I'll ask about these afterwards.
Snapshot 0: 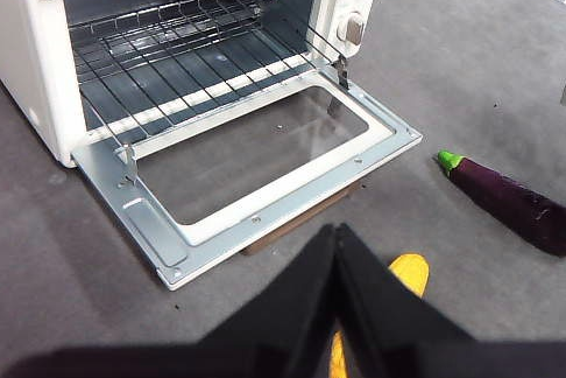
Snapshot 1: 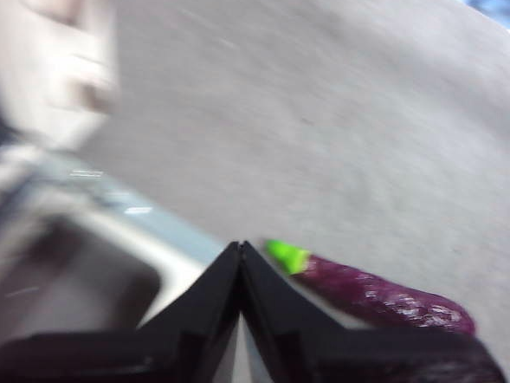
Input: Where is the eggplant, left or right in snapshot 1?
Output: right
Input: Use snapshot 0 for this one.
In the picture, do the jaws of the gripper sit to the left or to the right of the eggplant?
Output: left
